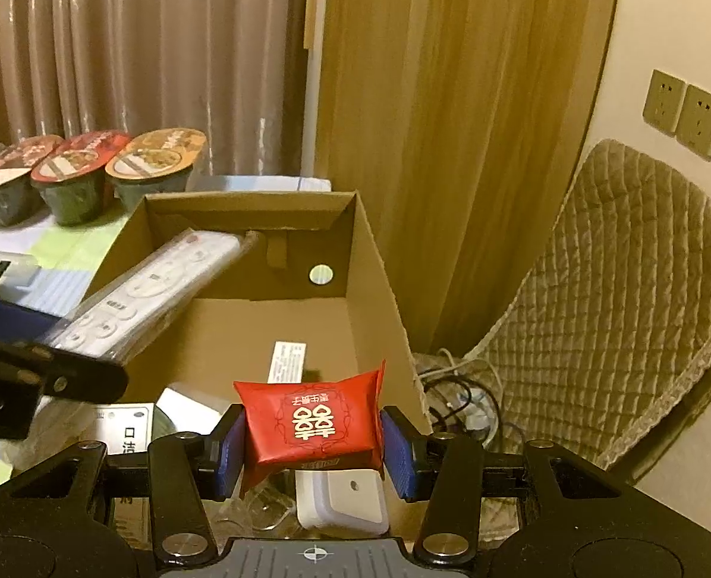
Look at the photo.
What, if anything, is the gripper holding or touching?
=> The gripper is holding a small red packet with gold markings.
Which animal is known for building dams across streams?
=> The beaver
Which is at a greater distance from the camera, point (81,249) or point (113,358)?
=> point (81,249)
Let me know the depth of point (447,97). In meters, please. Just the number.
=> 0.683
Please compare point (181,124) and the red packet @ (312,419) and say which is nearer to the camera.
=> red packet @ (312,419)
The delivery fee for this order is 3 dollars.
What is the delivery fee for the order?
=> 3 dollars
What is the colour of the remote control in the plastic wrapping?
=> White
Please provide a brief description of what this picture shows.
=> A gripper is positioned at an open cardboard box containing assorted items, with sealed food containers on a table to the left and a chair with a quilted cover to the right.
